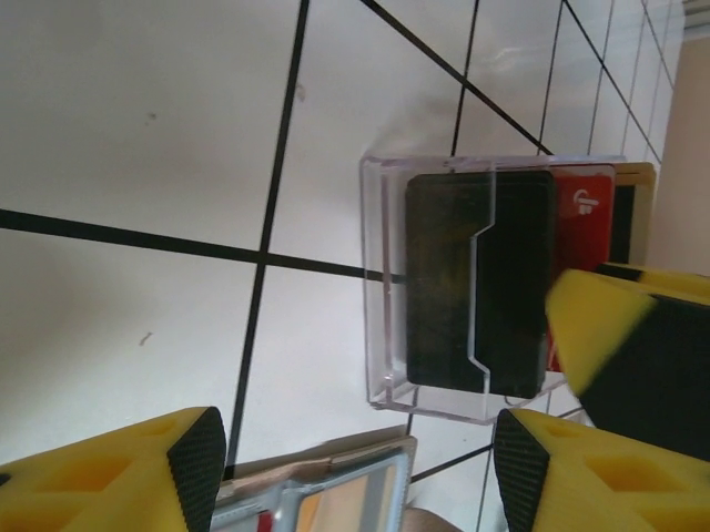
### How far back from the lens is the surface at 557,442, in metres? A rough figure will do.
0.07 m

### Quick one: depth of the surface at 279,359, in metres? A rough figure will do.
0.15 m

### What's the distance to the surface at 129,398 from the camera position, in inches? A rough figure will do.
5 in

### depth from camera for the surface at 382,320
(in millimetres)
189 mm

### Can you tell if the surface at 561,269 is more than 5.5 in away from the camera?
yes

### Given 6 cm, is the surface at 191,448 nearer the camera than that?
no

